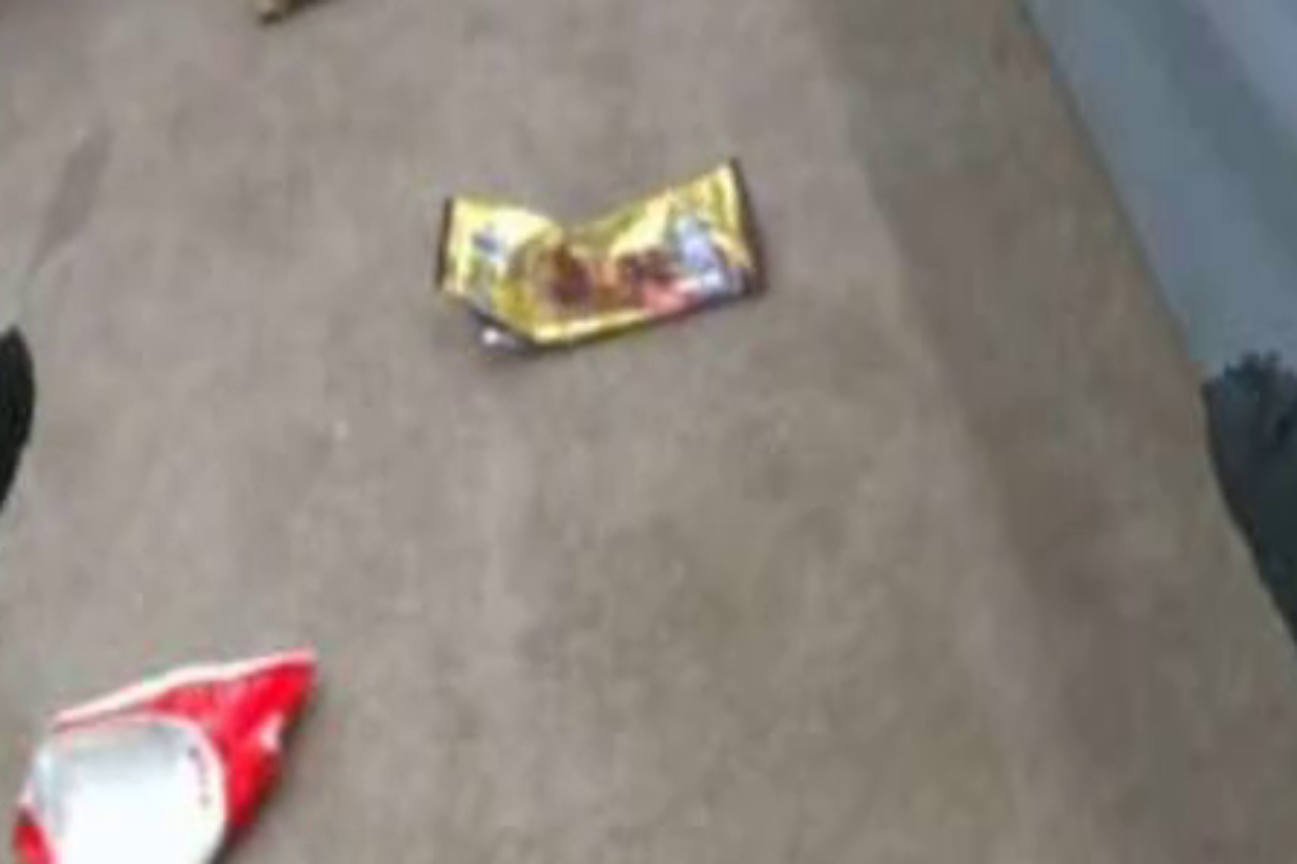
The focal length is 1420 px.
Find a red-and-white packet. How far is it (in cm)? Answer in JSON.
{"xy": [146, 772], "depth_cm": 70.8}
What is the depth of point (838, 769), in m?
0.63
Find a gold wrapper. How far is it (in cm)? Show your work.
Position in the image: (553, 286)
Opposite edges: (441, 281), (758, 238)
Size in the image = √((758 − 441)² + (281 − 238)²) = 320 px
Physical size ≈ 19.6 cm
Depth = focal length × physical size ÷ size in the image = 1420 × 19.6 ÷ 320 = 87.0 cm
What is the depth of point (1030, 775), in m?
0.60
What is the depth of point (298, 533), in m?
0.84
